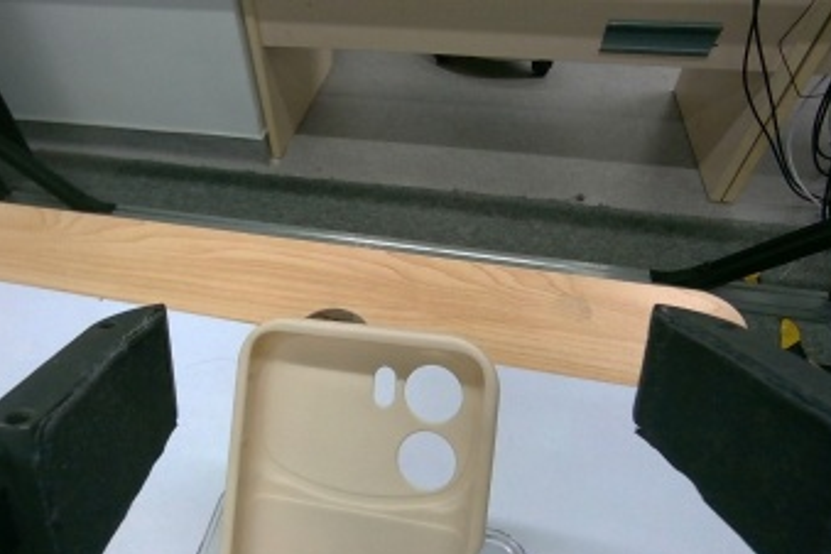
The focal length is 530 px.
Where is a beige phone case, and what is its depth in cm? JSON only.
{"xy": [356, 508], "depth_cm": 16.8}
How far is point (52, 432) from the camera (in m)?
0.062
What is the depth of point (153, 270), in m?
0.384
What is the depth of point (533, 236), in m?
1.276
